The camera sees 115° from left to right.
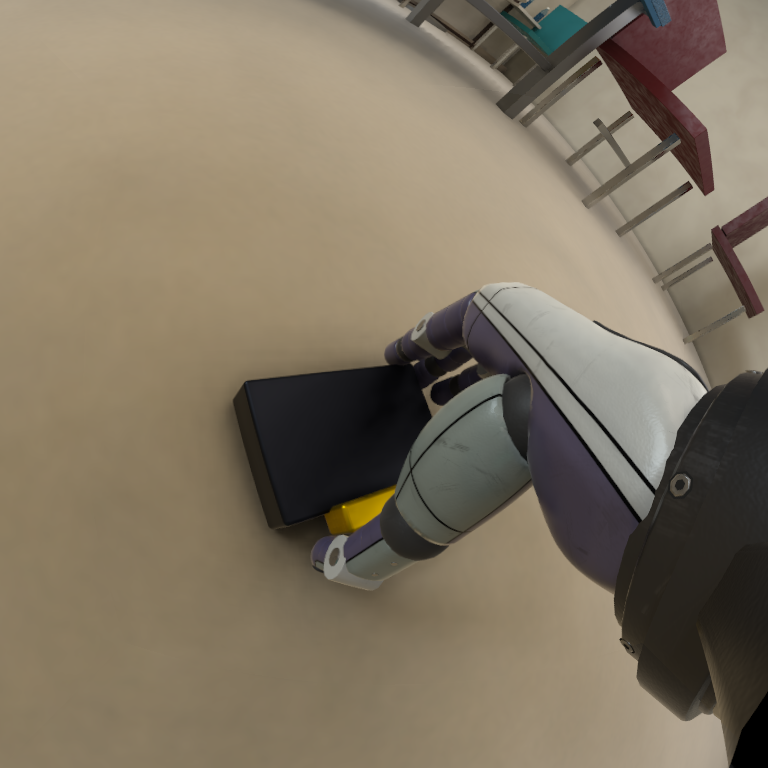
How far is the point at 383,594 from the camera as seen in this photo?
164 millimetres

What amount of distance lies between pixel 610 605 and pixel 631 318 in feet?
2.28

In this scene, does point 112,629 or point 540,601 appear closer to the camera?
point 112,629

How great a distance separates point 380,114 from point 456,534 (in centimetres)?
48.4

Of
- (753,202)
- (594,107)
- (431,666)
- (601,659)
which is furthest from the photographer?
(594,107)

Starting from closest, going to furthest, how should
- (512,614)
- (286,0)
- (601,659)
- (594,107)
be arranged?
(512,614) < (601,659) < (286,0) < (594,107)

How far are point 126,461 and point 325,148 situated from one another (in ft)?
0.96

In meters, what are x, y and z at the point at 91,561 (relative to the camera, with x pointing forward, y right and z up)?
(0.100, -0.107, -0.065)

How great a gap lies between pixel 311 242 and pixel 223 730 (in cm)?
26.4

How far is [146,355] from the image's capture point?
5.68 inches

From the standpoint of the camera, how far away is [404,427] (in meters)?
0.18

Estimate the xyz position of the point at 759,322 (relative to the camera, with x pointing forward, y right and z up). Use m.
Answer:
(1.704, 2.587, 0.424)

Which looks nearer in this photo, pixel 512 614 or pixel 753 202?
pixel 512 614

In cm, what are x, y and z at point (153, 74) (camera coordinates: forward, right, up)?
(20.7, -19.6, 26.3)

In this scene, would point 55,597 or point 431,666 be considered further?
point 431,666

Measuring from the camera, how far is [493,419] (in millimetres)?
80

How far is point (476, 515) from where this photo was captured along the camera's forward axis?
0.09 metres

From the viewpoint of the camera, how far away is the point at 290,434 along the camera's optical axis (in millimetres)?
148

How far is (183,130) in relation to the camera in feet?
0.67

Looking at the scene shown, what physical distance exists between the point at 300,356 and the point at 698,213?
10.319ft

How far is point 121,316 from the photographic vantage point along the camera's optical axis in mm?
142

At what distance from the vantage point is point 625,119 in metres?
1.20

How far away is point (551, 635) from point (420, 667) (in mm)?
124
